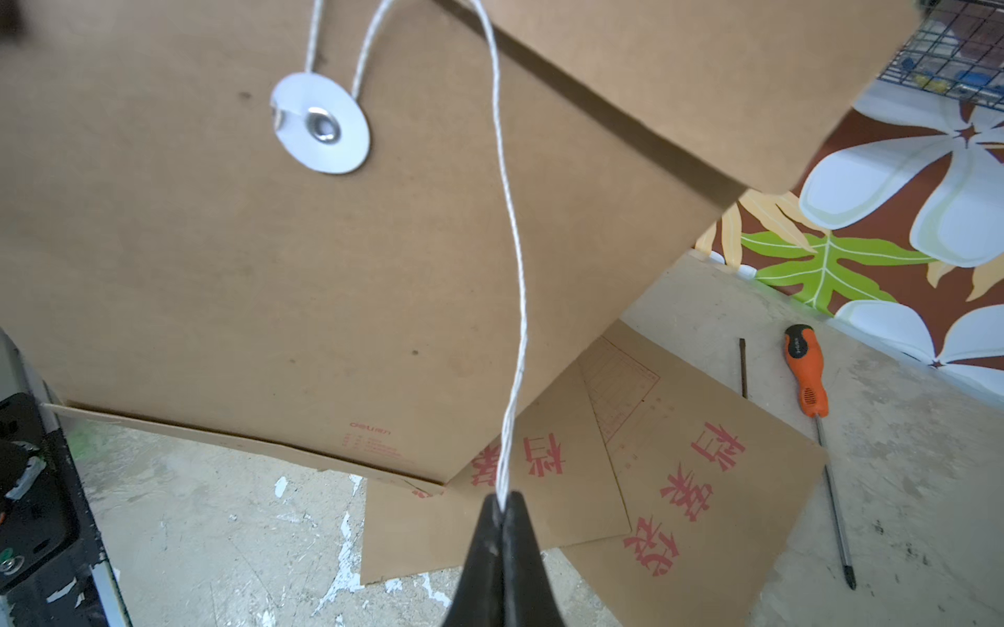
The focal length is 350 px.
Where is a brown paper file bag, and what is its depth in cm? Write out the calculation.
Position in the image: (716, 468)
Edges: (596, 593), (724, 386)
Size in the image = sqrt((724 - 596)^2 + (593 - 386)^2) = 243 px
Physical size: about 24.1 cm
Depth = focal length * physical size / size in the image = 350 * 24.1 / 243 = 34.7 cm
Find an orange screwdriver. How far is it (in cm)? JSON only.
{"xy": [803, 353], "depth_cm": 41.0}
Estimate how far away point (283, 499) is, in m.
0.336
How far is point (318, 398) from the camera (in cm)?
16.5
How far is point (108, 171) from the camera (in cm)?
9.9
